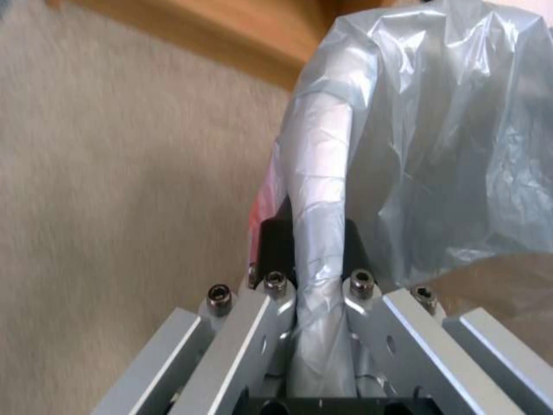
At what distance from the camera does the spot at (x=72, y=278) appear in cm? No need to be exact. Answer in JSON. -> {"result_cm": 28}
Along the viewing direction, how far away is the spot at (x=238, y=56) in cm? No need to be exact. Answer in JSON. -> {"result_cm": 40}
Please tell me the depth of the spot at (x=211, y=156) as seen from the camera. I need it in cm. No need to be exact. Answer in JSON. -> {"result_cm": 38}
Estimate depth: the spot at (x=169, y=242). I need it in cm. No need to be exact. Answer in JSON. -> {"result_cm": 33}
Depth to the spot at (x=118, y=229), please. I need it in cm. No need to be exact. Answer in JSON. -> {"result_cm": 32}
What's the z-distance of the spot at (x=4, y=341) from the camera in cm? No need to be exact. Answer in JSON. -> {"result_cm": 25}
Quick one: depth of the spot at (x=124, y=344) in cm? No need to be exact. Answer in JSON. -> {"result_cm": 29}
